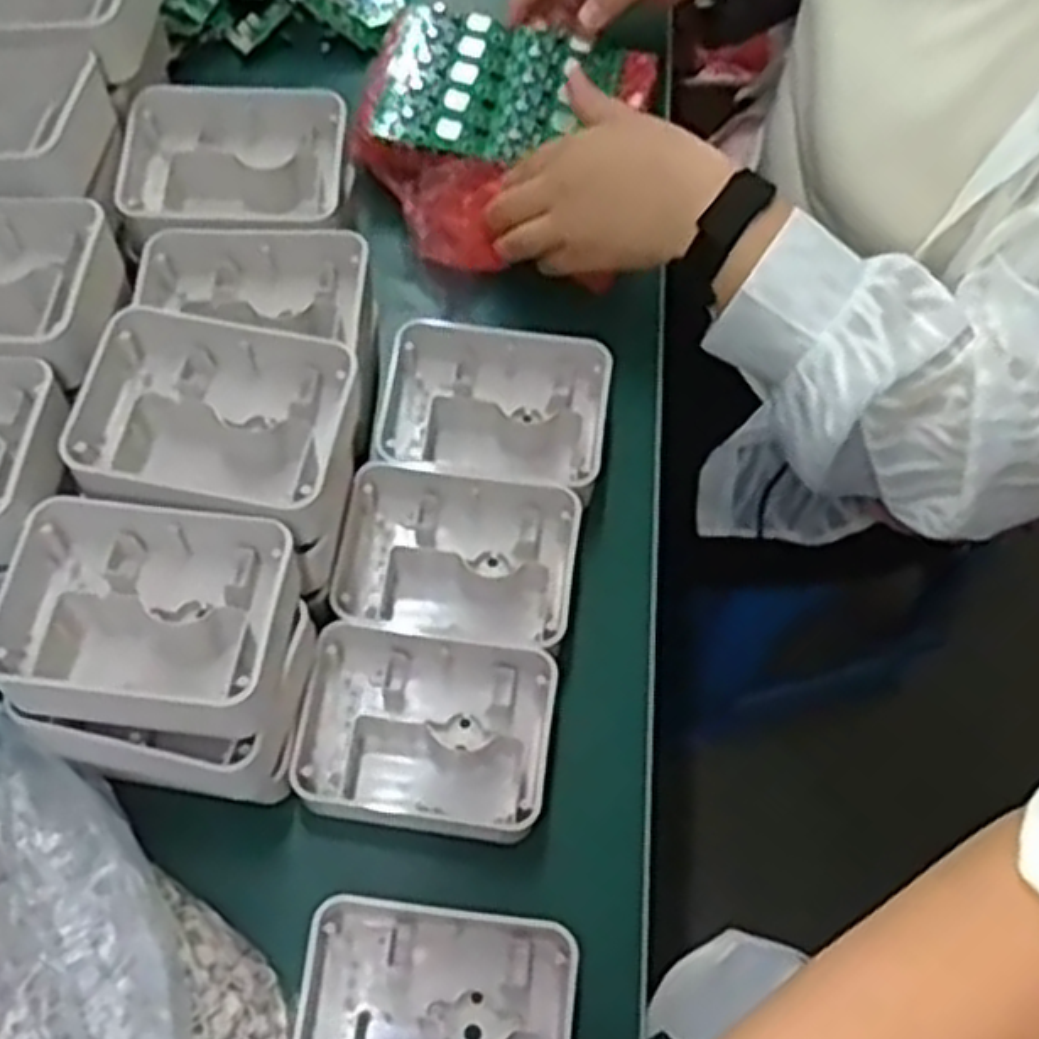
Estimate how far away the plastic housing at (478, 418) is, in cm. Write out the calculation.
Opposite edges: (383, 385), (606, 420)
Actual size ≈ 13.5 cm
Size in the image = sqrt((606 - 383)^2 + (420 - 385)^2) = 226 px
Focal length ≈ 1140 px
Depth = focal length * actual size / size in the image = 1140 * 13.5 / 226 = 68.1 cm
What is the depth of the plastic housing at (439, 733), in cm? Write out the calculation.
Opposite edges: (300, 715), (548, 756)
Actual size ≈ 13.5 cm
Size in the image = sqrt((548 - 300)^2 + (756 - 715)^2) = 251 px
Depth = focal length * actual size / size in the image = 1140 * 13.5 / 251 = 61.3 cm
